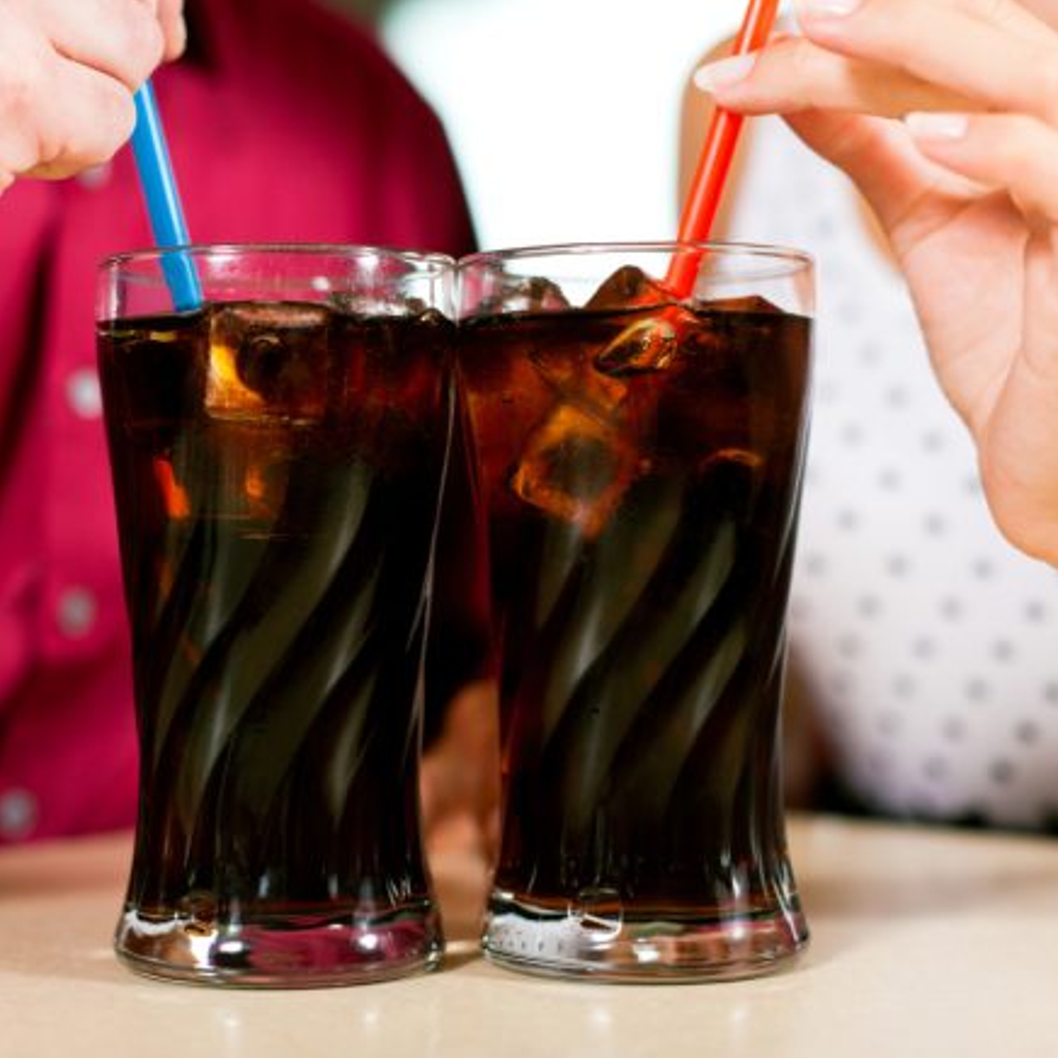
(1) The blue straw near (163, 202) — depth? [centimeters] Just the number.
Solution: 62.7
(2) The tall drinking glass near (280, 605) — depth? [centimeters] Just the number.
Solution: 58.8
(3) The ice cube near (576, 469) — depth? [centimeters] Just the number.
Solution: 59.1
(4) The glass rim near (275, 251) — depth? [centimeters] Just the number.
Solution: 58.3
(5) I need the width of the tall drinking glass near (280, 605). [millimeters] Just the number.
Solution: 61
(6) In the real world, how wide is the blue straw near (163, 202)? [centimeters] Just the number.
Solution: 0.7
